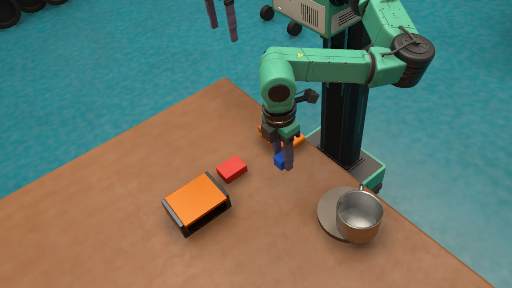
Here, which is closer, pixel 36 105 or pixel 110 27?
pixel 36 105

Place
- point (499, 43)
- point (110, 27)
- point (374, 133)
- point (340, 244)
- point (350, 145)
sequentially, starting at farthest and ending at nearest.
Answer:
1. point (110, 27)
2. point (499, 43)
3. point (374, 133)
4. point (350, 145)
5. point (340, 244)

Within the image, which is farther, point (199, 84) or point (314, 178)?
point (199, 84)

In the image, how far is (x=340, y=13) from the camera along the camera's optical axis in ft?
3.416

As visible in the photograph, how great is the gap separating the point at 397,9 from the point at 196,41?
7.911 ft

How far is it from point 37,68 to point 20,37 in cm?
64.4

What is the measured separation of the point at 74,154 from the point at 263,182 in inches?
68.92

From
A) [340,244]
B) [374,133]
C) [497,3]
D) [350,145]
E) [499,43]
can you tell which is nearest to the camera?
[340,244]

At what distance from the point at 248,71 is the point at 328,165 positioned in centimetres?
180.8

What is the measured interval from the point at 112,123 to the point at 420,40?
2.157 meters

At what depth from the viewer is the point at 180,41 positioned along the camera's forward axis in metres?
3.093

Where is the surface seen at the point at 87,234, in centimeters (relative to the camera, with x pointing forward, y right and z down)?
(96.0, -42.7, 22.9)

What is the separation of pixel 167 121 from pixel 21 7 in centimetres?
336.4

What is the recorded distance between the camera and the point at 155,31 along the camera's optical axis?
10.646ft

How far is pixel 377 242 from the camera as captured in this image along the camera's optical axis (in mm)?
862

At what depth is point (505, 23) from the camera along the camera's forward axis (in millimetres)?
2780

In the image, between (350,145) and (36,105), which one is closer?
(350,145)

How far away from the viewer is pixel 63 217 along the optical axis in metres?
1.004

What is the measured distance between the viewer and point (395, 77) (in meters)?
0.775

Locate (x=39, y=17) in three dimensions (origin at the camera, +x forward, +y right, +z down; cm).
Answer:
(366.3, -209.4, -122.4)

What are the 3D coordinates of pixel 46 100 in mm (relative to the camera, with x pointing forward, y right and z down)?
(2745, -1519, -315)

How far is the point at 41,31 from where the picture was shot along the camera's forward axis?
3.466m

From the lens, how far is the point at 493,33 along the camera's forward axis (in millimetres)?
2714
